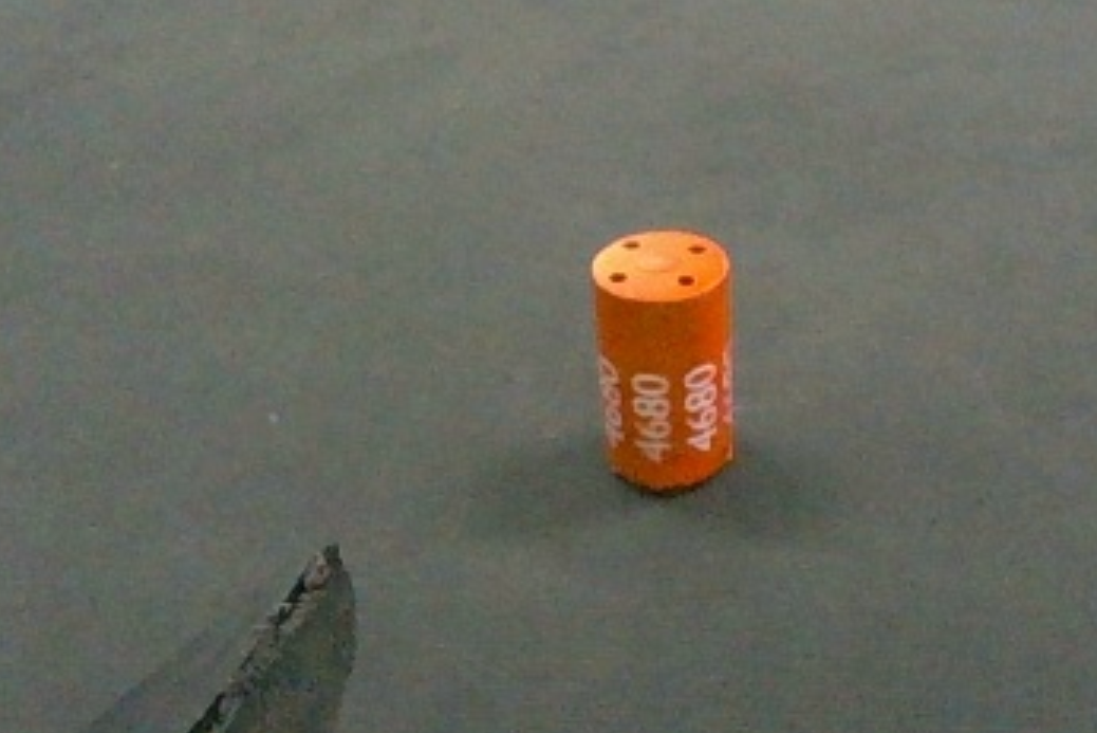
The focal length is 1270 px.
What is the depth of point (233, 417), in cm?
47.1
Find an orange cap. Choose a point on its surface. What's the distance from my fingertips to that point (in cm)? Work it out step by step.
Where the fingertips would meet: at (853, 542), depth ≈ 10.1 cm
Orange cap: at (664, 283), depth ≈ 40.1 cm
Forward = object depth − fingertip depth = 40.1 − 10.1 = 30.0 cm
Right of the fingertips ≈ -3.3 cm
Down from the fingertips ≈ -1.4 cm
Distance = √(forward² + right² + down²) = √(30.0² + (-3.3)² + (-1.4)²) = 30.2 cm
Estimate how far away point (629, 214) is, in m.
0.62
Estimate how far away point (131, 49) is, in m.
0.83
